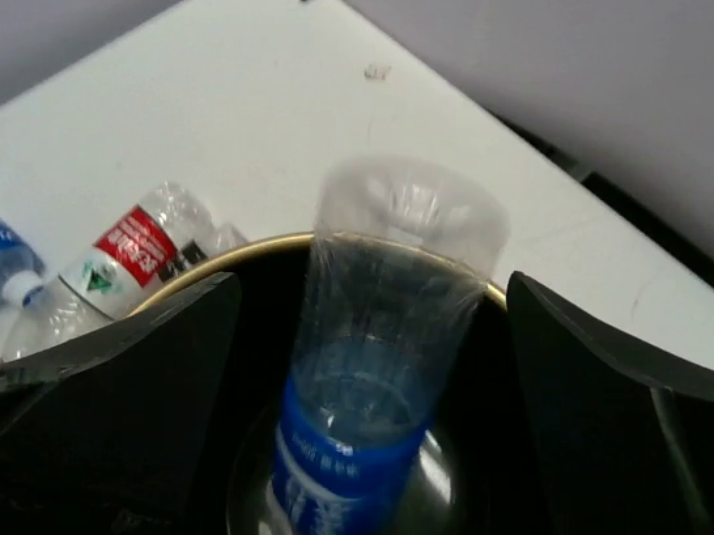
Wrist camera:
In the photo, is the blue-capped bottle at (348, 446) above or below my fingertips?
Below.
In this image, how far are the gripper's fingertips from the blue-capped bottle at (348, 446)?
0.079m.
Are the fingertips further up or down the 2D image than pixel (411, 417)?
Up.
